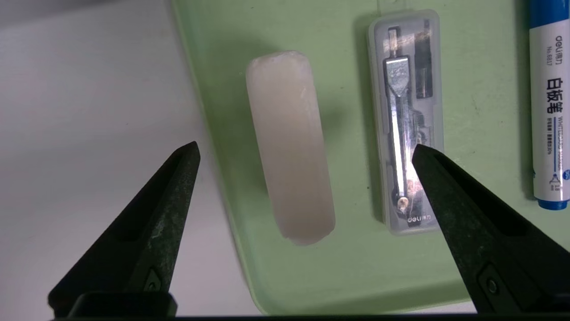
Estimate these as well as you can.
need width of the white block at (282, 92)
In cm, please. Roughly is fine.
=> 3 cm
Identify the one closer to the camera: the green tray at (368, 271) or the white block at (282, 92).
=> the white block
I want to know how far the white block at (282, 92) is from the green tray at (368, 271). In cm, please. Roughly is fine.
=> 14 cm
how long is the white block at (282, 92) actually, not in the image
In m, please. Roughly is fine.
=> 0.08 m
